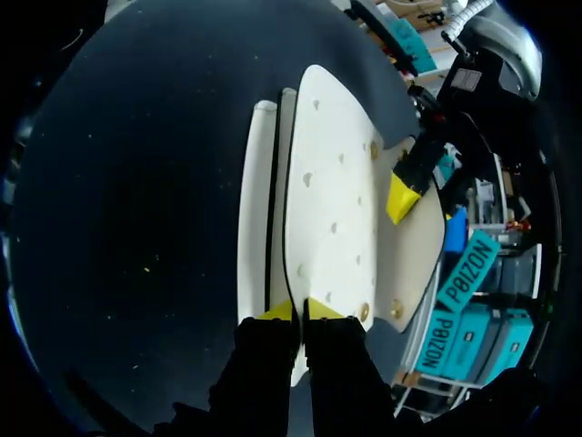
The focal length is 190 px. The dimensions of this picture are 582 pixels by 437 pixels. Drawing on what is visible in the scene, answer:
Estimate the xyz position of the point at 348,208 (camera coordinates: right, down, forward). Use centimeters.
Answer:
(3.6, -1.3, 14.0)

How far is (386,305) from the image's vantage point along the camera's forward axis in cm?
16.8

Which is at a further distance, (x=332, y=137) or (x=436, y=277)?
(x=436, y=277)

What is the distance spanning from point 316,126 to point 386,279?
15.2cm

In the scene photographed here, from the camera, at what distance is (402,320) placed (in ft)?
0.492

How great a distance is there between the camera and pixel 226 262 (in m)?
0.120

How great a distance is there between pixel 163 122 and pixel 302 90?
93mm

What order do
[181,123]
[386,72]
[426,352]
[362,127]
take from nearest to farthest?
[181,123], [362,127], [386,72], [426,352]

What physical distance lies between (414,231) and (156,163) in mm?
210

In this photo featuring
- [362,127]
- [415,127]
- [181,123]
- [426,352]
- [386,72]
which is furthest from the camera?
[426,352]

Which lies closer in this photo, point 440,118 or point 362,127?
point 440,118

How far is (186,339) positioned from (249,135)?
0.152 metres

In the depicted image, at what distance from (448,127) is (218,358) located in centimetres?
26.2

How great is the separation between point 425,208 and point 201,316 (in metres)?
0.199

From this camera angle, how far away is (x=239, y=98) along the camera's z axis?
12.1 centimetres

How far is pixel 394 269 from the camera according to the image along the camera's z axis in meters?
0.167

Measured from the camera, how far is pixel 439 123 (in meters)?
0.116

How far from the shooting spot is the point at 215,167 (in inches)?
4.48

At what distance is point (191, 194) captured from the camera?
10.5 centimetres

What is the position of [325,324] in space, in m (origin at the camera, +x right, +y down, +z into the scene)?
(0.010, 0.041, 0.074)

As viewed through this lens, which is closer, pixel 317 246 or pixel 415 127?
pixel 317 246

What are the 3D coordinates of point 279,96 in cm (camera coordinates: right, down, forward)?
(-1.9, -11.6, 14.4)

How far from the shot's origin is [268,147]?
0.445 ft
